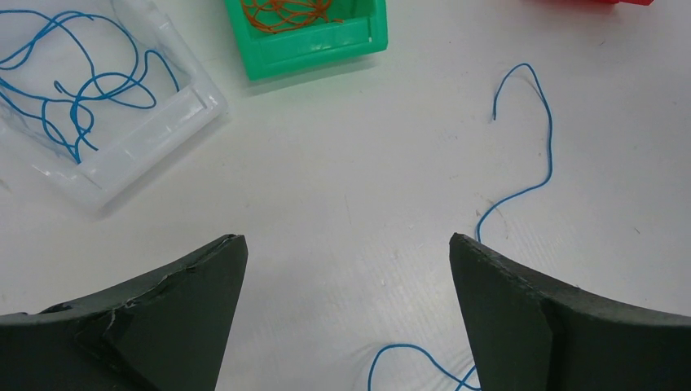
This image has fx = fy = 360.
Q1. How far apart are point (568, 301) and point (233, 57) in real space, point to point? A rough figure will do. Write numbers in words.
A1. Thirty-two centimetres

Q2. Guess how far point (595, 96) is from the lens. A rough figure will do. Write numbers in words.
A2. Thirty-four centimetres

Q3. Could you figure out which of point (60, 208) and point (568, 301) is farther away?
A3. Point (60, 208)

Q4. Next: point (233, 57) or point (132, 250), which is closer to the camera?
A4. Point (132, 250)

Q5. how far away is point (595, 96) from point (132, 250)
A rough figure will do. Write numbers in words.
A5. Forty-three centimetres

